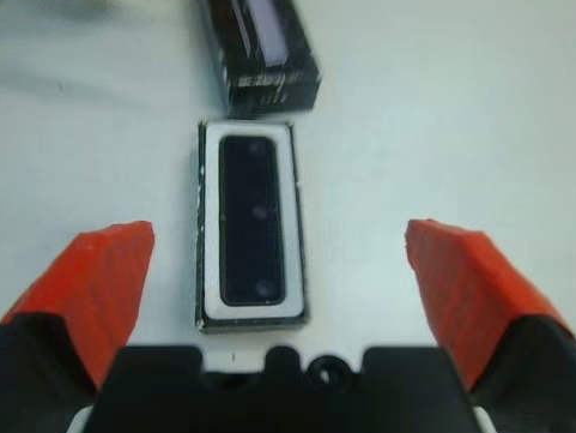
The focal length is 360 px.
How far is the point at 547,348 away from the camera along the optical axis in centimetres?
6.8

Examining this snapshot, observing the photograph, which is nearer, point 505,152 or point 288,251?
point 288,251

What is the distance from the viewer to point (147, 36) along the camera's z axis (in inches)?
9.24

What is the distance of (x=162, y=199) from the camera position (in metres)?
0.186

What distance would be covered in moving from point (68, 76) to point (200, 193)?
0.386ft

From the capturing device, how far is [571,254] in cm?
20.3

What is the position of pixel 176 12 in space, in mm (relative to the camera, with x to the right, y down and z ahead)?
(-73, -131, 248)

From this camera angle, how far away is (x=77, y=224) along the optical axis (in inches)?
6.78

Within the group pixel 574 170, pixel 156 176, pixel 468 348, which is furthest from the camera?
pixel 574 170

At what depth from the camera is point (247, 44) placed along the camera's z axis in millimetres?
208

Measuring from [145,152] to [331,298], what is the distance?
125 mm

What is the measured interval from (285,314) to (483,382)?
0.264ft

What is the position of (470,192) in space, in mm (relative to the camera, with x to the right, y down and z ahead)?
(105, -13, 214)

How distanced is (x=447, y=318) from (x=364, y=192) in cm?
11.6

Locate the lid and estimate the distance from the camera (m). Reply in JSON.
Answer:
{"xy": [256, 34], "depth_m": 0.212}

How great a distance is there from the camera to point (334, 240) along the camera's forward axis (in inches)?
7.41

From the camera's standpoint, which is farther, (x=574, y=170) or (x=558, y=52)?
(x=558, y=52)

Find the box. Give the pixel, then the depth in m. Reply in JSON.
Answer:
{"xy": [208, 241], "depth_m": 0.157}

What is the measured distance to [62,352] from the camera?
7.1 cm
